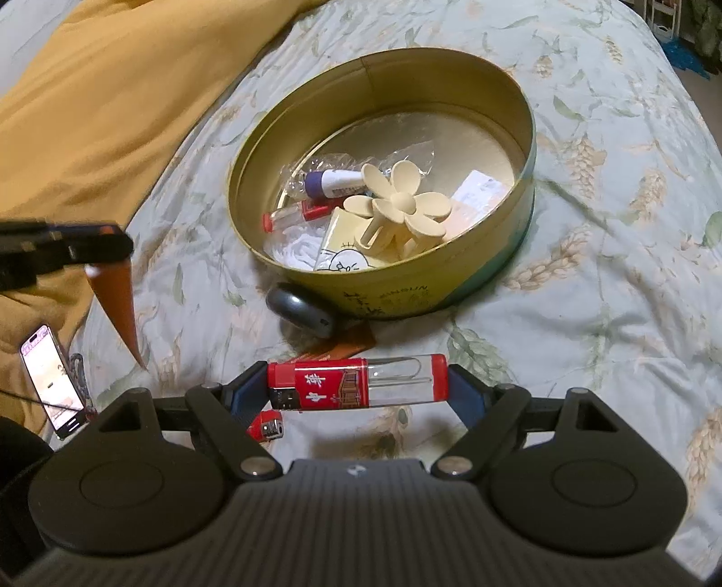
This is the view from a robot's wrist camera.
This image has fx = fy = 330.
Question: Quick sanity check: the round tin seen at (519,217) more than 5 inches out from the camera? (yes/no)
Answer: Yes

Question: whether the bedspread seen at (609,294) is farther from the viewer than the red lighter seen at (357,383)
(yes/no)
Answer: Yes

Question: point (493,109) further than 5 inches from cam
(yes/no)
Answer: Yes

